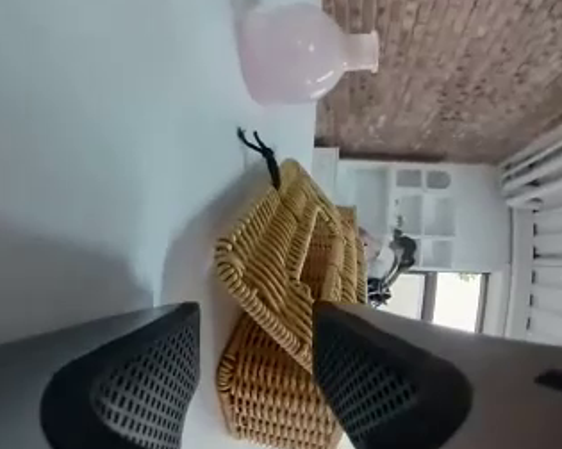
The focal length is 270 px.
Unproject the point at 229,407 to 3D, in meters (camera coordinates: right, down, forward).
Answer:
(-0.035, 0.136, 0.185)

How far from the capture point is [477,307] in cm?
272.2

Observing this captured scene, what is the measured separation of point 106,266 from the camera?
8.1 centimetres

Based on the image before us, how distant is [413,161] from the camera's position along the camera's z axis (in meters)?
2.554

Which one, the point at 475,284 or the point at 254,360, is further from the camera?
the point at 475,284

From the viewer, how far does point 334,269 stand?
0.207 metres

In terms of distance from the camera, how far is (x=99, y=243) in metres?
0.076

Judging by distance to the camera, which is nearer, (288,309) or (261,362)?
(288,309)

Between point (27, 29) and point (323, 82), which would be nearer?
point (27, 29)

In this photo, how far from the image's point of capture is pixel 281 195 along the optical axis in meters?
0.197

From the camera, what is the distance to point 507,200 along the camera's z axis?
2.209 metres

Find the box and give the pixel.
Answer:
[281,300]

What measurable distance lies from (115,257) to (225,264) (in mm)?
51

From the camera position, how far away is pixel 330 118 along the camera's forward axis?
193.2 centimetres

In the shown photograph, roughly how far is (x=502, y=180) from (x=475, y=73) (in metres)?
1.701

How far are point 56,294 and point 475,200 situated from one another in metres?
3.188

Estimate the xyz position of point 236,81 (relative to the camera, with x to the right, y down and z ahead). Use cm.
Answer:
(-2.8, -9.1, 15.3)
